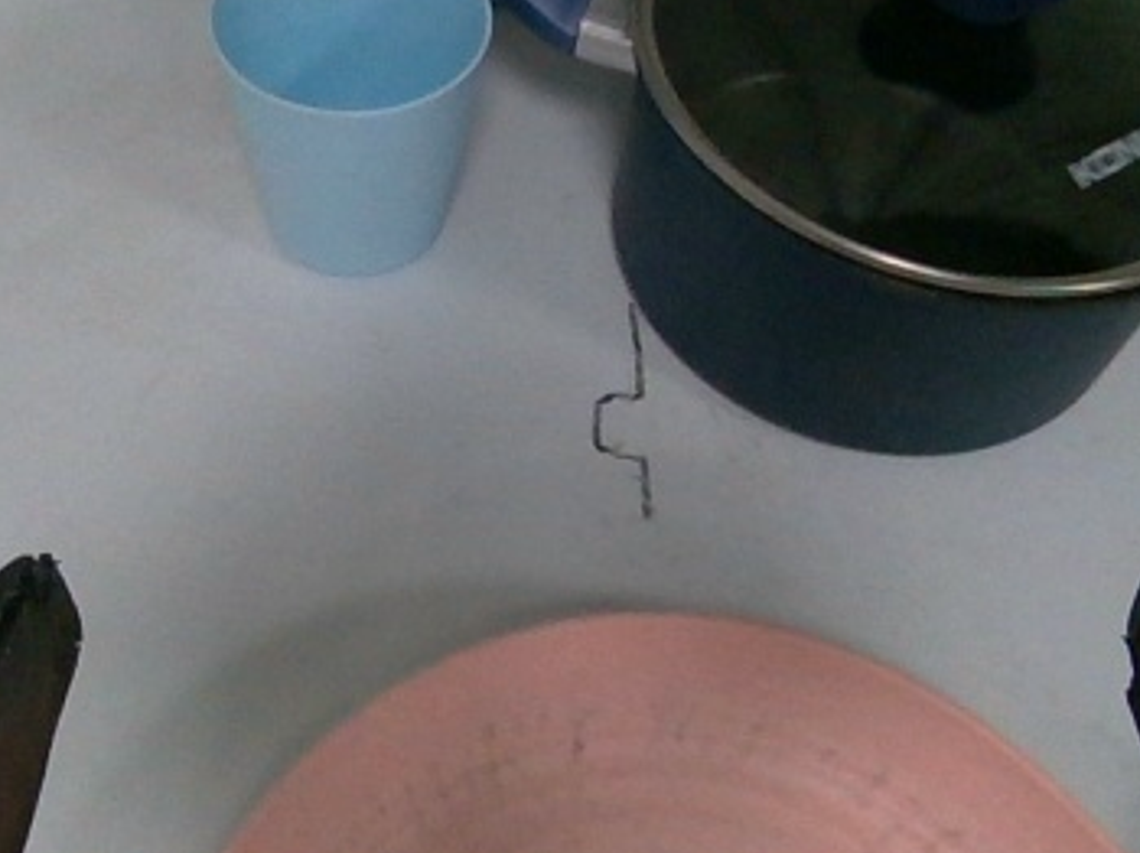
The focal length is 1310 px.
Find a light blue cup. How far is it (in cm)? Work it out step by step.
Pixel: (350, 30)
Edges: (242, 128), (480, 60)
Size in pixels = √((480 - 242)² + (128 - 60)²) = 248 px
True size ≈ 7.0 cm
Distance from the camera = focal length × true size / size in pixels = 1310 × 7.0 / 248 = 37.0 cm
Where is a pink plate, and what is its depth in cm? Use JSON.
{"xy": [620, 831], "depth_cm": 30.2}
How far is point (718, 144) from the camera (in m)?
0.321
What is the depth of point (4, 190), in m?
0.420
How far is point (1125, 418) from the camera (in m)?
0.388
